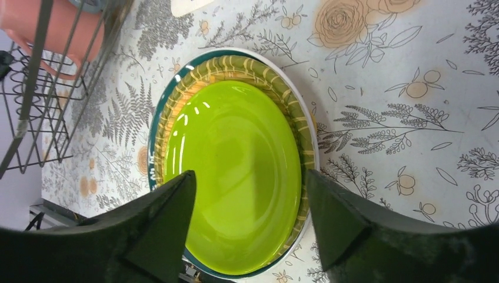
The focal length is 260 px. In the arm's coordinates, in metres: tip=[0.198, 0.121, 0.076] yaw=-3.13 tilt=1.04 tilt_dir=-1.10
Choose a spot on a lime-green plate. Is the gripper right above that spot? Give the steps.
Lime-green plate: pixel (231, 141)
Where the gripper would land: (283, 170)
Offset right in the picture ≈ -0.058 m
Offset up in the picture ≈ 0.022 m
Picture right, in the arm's axes = (cos(yaw), sin(yaw)) = (cos(-3.13), sin(-3.13)) = (-1.000, -0.012)
Picture up, in the arm's axes = (-sin(yaw), cos(yaw)) = (0.012, -1.000)
Move = offset right × picture right + offset up × picture up = -0.058 × (-1.000, -0.012) + 0.022 × (0.012, -1.000) = (0.058, -0.021) m
Target = tip + move = (0.198, 0.121) + (0.058, -0.021) = (0.256, 0.100) m
Length of the move = √(0.058² + (-0.021)²) = 0.062 m
Lined up (within 0.02 m)? 0.062 ≥ 0.02, so no
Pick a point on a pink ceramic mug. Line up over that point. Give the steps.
Pink ceramic mug: pixel (15, 22)
Where the gripper would land: (283, 170)
Offset right in the picture ≈ -0.314 m
Offset up in the picture ≈ 0.166 m
Picture right, in the arm's axes = (cos(yaw), sin(yaw)) = (cos(-3.13), sin(-3.13)) = (-1.000, -0.012)
Picture up, in the arm's axes = (-sin(yaw), cos(yaw)) = (0.012, -1.000)
Move = offset right × picture right + offset up × picture up = -0.314 × (-1.000, -0.012) + 0.166 × (0.012, -1.000) = (0.316, -0.162) m
Target = tip + move = (0.198, 0.121) + (0.316, -0.162) = (0.514, -0.041) m
Length of the move = √(0.316² + (-0.162)²) = 0.355 m
Lined up to begin with (within 0.02 m)? 0.355 ≥ 0.02, so no
